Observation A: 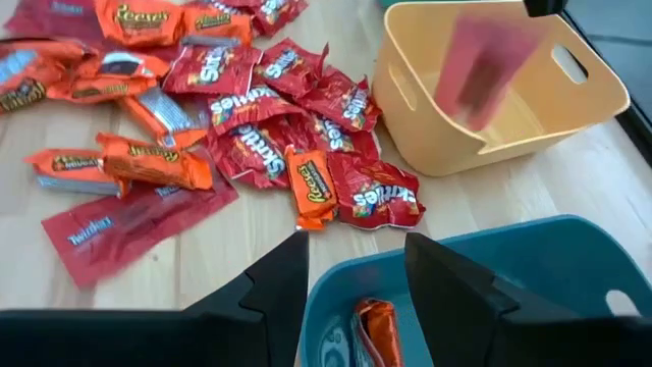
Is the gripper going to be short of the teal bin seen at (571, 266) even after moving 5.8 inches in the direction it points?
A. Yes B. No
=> B. No
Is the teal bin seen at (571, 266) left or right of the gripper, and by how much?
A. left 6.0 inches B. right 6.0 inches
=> B. right 6.0 inches
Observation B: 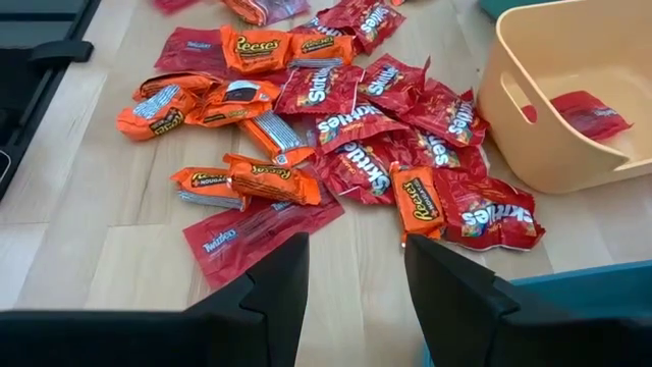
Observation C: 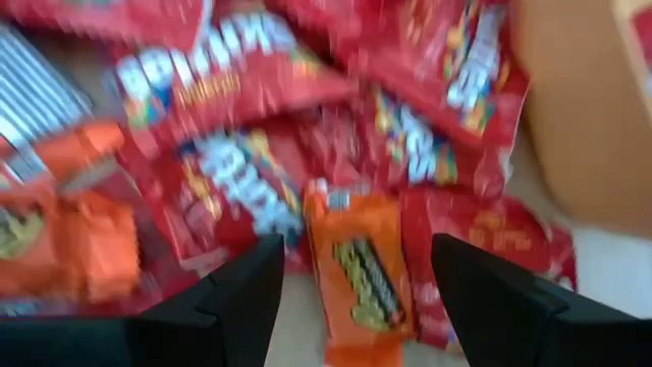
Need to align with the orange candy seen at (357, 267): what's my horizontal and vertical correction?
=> Left 0.0 inches, down 0.3 inches.
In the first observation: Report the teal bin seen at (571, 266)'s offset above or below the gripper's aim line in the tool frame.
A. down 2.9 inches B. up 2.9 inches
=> A. down 2.9 inches
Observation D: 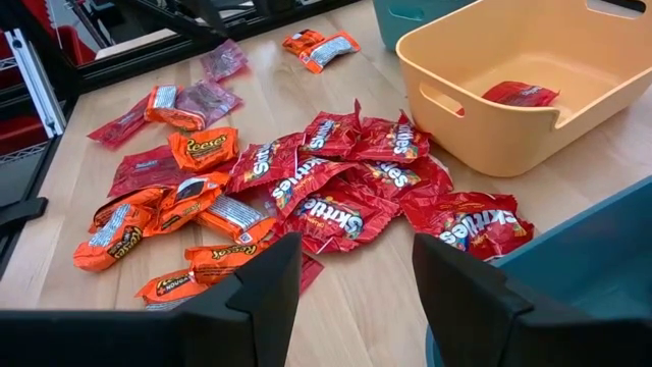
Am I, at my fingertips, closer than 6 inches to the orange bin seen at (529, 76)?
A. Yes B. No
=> B. No
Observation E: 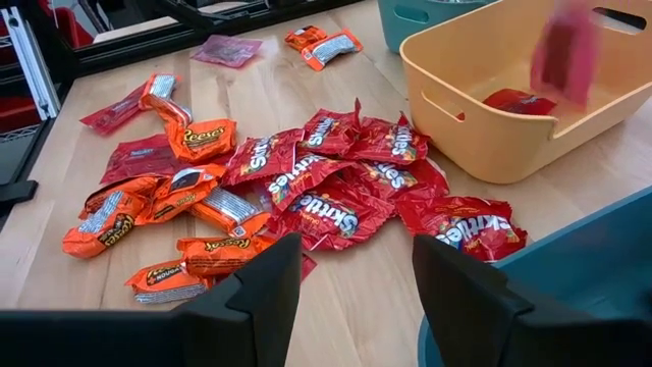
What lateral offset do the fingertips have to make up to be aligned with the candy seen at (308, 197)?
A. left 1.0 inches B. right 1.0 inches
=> A. left 1.0 inches
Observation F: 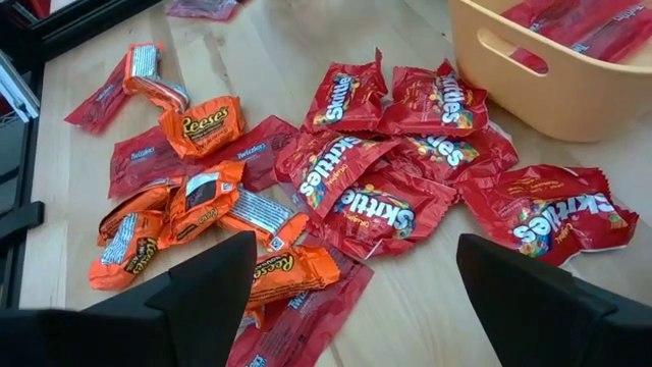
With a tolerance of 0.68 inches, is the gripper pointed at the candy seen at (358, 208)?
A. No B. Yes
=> A. No
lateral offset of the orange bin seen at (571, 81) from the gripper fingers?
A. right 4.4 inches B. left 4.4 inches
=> A. right 4.4 inches
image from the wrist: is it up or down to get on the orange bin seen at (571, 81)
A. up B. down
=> A. up
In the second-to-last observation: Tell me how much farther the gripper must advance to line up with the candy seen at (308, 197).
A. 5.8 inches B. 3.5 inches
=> A. 5.8 inches
